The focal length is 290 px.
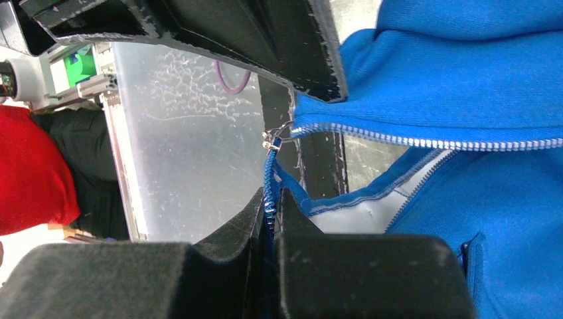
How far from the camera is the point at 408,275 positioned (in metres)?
0.031

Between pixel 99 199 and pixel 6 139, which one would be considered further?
pixel 99 199

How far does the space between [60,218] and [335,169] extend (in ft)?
2.871

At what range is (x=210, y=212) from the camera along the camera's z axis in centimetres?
53.4

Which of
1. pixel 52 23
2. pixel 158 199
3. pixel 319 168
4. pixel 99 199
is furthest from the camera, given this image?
pixel 99 199

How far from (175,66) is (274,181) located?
1.521 feet

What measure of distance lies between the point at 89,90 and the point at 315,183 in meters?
0.583

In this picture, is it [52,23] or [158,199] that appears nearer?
[52,23]

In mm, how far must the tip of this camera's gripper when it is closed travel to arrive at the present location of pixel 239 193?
345

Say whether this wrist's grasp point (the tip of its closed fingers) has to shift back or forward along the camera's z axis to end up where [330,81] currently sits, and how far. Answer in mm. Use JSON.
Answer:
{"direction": "back", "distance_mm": 22}

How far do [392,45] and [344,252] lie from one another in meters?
0.118

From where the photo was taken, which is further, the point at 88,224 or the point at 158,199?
the point at 88,224

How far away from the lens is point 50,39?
5.80 inches

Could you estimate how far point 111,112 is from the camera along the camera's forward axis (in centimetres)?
66.6

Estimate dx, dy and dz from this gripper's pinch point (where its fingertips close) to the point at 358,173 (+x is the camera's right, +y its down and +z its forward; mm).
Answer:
(98, 1, 221)

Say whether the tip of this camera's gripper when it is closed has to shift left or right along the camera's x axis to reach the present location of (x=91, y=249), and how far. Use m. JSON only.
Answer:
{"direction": "left", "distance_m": 0.017}

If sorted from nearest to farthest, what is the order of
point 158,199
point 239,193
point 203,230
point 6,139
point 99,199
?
1. point 239,193
2. point 203,230
3. point 158,199
4. point 6,139
5. point 99,199

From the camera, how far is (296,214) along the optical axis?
0.333ft

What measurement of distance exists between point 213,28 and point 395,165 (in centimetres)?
26.7

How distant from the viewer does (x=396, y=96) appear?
0.122 meters

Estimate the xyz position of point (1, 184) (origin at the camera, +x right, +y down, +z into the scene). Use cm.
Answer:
(-71.6, 6.6, 71.7)

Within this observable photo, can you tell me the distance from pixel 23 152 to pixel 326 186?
2.772ft

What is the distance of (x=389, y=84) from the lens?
0.124 metres

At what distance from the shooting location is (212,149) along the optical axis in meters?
0.502

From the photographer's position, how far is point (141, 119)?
1.975 feet

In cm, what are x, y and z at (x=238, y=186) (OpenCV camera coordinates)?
(-8.2, 4.7, 48.4)

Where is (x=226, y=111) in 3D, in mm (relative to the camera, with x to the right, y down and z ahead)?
(-99, -76, 469)
